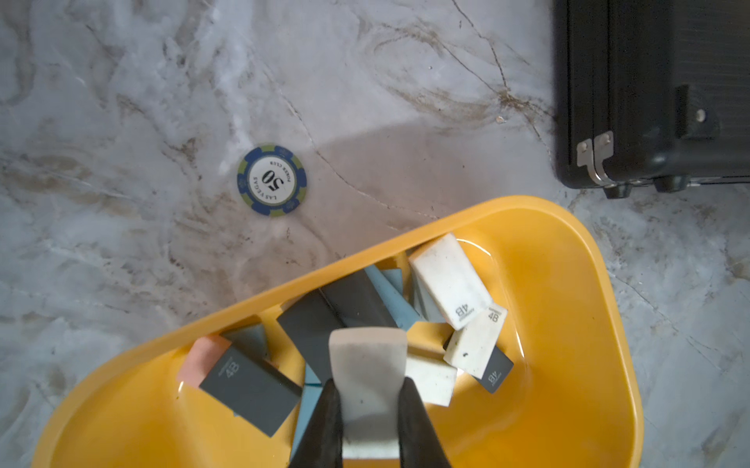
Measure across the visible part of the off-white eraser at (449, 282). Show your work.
Actual size ≈ 2.5 cm
Opposite edges: (430, 294), (473, 268)
Size in pixels = √((473 − 430)² + (294 − 268)²) = 50 px
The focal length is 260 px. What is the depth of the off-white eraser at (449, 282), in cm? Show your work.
Depth = focal length × actual size ÷ size in pixels = 260 × 2.5 ÷ 50 = 13.0 cm
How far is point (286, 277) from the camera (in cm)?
16.3
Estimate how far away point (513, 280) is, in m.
0.177
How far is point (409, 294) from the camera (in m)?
0.171
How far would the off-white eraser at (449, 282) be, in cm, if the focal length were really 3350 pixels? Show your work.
Depth = focal length × actual size ÷ size in pixels = 3350 × 2.5 ÷ 50 = 167.5 cm
